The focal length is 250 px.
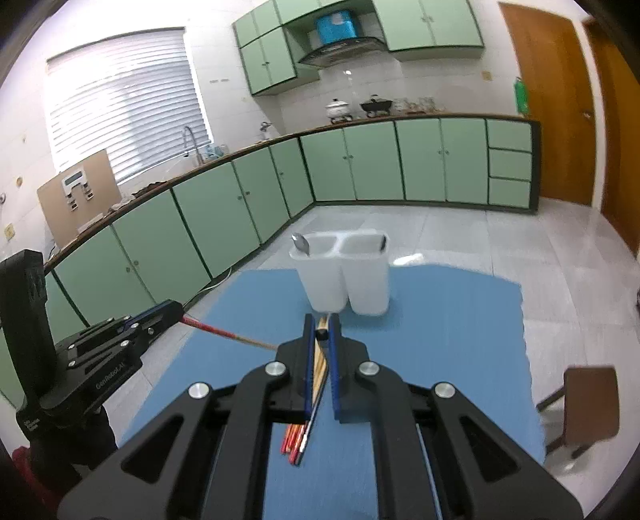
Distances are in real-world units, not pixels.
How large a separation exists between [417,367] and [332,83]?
2.70 meters

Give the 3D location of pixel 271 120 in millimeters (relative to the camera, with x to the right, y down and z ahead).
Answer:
(-567, -1640, 2451)

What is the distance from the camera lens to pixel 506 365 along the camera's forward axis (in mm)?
246

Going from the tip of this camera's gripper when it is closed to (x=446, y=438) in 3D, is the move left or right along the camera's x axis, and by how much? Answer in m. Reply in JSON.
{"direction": "right", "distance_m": 0.032}

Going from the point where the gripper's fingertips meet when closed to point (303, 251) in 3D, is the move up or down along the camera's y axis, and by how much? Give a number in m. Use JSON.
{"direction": "up", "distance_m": 0.056}

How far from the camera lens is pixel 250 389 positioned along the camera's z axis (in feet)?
0.22

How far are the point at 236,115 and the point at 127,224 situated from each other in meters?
1.67

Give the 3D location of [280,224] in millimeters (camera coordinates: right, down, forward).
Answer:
(-344, -320, 2037)

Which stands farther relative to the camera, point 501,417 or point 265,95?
point 265,95

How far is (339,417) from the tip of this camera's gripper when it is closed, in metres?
0.07

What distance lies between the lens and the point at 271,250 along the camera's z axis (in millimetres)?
1866

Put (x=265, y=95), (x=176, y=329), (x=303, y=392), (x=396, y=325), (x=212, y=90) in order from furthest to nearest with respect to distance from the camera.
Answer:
(x=265, y=95), (x=212, y=90), (x=176, y=329), (x=396, y=325), (x=303, y=392)

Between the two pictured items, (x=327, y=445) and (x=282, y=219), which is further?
(x=282, y=219)

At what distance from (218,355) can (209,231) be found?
1.27 meters

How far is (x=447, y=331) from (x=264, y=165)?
6.005 feet

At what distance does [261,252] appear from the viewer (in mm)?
1863

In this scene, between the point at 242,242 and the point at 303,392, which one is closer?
the point at 303,392

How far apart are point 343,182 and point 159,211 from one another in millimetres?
1591

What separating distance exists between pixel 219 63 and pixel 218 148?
3.264 ft

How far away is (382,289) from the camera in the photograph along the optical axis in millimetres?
367

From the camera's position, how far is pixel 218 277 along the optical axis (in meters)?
1.61

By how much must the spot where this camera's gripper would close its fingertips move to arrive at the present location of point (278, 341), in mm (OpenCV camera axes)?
(-74, 97, 269)

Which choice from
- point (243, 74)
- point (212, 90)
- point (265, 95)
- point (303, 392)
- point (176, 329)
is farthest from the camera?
point (265, 95)

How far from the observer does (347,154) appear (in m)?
1.99

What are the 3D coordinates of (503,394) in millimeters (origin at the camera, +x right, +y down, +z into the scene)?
(232, 168, 214)

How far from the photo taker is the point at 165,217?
1.22 m

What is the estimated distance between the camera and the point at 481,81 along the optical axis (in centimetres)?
135.5
